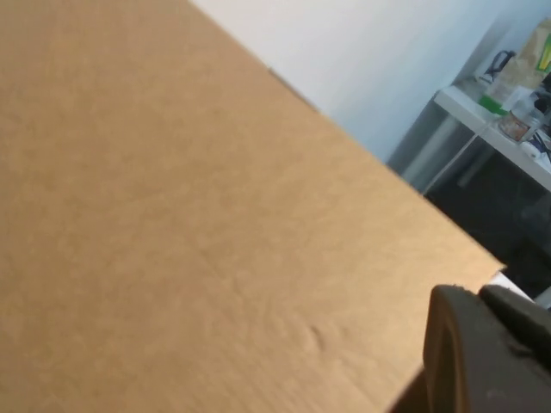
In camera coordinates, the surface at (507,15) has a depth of 43.9 inches.
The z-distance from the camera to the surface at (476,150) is 55.9 inches.
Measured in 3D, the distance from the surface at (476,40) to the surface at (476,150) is 15.5 inches.
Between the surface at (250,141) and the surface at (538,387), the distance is 8.7 inches.
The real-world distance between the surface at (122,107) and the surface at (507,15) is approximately 42.8 inches.
